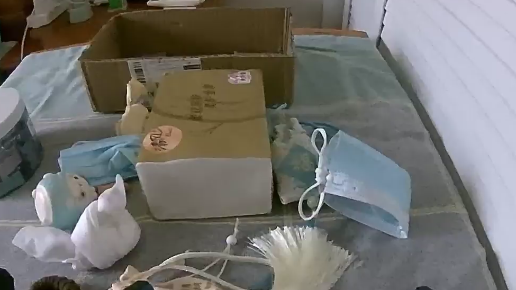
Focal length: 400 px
Question: Were the photo reflected across its horizontal midline, where would the face mask end up, left or right?
Answer: Right

Question: With y measured upward from the image's bottom edge, which of the white tassel or the face mask comes first when sorting by y descending?
Answer: The face mask

Question: If a crop mistakenly cut the face mask out of the photo, which half was kept, left or right?
Answer: Left

